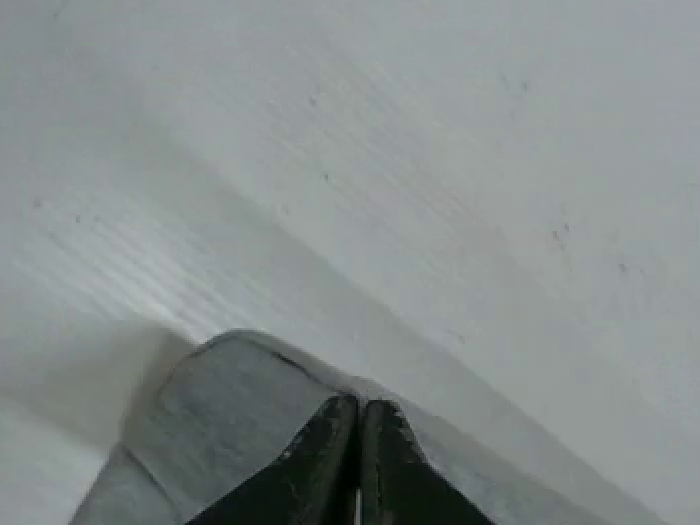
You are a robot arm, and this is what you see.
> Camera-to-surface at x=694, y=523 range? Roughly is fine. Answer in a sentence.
The distance from the camera to the surface at x=694, y=523 is 368 millimeters.
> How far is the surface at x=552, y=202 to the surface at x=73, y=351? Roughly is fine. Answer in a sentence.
The direct distance between the surface at x=552, y=202 and the surface at x=73, y=351 works out to 194 millimeters.
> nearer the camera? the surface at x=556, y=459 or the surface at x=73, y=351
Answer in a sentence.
Between the surface at x=556, y=459 and the surface at x=73, y=351, the lens is nearest to the surface at x=73, y=351.
